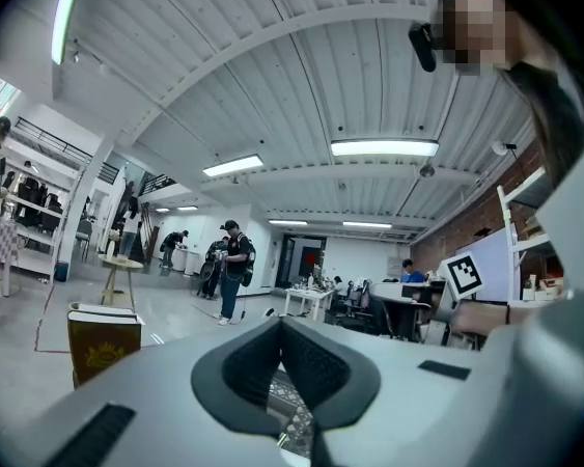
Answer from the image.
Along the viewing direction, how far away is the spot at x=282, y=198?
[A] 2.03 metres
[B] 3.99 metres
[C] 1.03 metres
B
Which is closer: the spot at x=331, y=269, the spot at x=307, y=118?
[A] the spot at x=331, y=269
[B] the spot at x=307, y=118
B
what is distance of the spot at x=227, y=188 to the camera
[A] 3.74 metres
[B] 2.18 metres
A
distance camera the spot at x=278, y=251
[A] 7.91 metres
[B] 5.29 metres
B
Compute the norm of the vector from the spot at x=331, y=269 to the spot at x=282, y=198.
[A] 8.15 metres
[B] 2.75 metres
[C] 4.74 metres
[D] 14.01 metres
B
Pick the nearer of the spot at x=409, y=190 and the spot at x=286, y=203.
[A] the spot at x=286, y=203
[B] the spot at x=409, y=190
B
